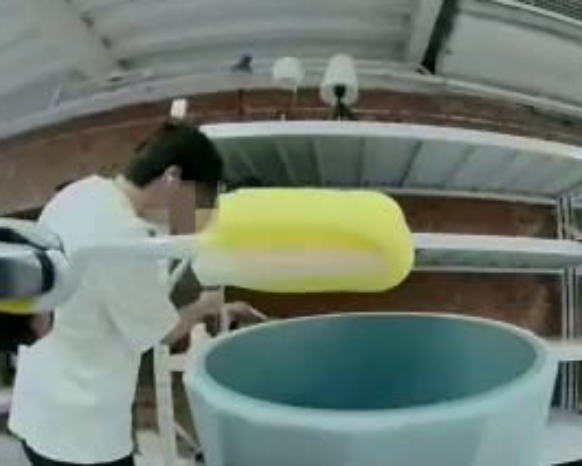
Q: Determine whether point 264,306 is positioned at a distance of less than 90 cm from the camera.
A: No
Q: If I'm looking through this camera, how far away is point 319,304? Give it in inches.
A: I'd say 67.0 in.
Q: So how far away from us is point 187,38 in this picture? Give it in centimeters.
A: 212.5 cm or so.
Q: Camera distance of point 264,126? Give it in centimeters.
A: 125.7 cm.
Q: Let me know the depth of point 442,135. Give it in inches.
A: Estimated at 45.4 in.
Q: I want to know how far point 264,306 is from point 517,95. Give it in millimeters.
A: Around 1913 mm.
